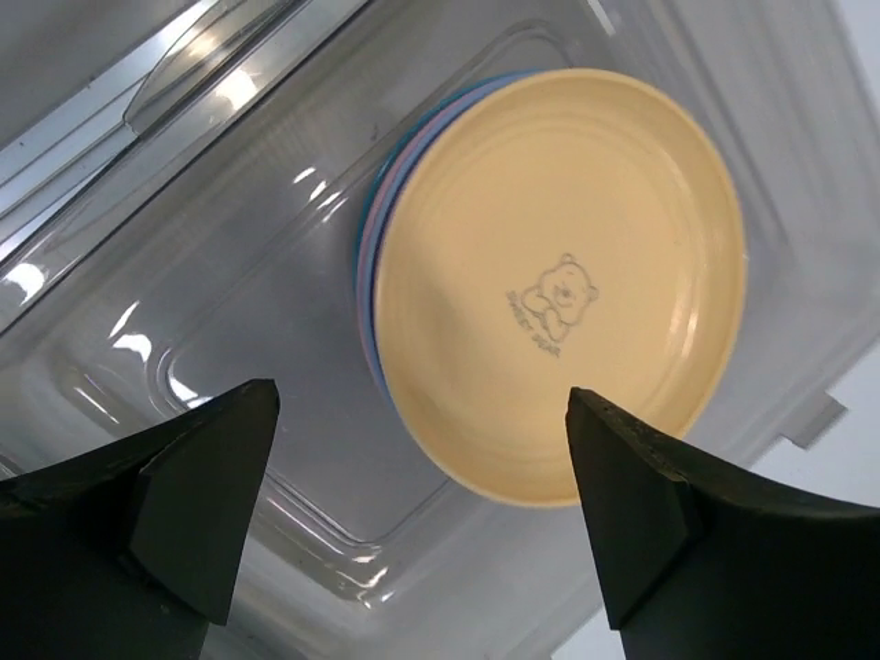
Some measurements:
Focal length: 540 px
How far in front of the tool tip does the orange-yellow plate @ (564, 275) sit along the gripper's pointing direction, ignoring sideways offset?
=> About 11.3 cm.
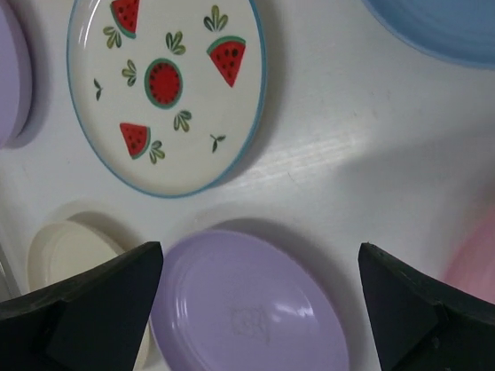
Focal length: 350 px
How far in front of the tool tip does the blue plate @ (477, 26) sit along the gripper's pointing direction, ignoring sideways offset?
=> About 11.9 cm.
